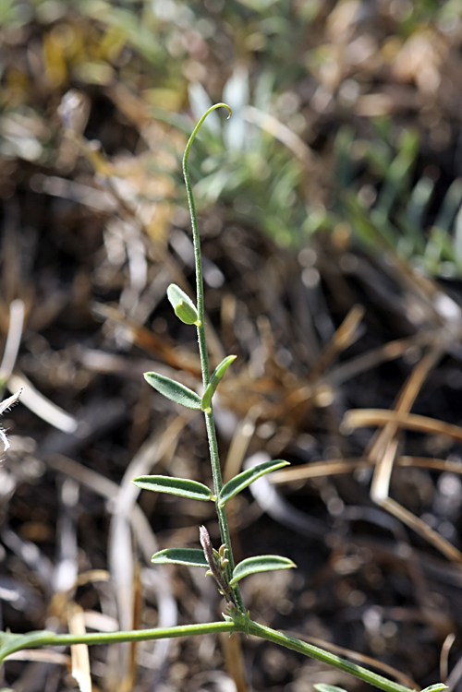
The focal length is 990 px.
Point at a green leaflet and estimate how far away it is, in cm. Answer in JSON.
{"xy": [175, 487], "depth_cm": 17.8}
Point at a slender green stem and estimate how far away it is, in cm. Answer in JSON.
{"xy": [205, 354], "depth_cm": 17.2}
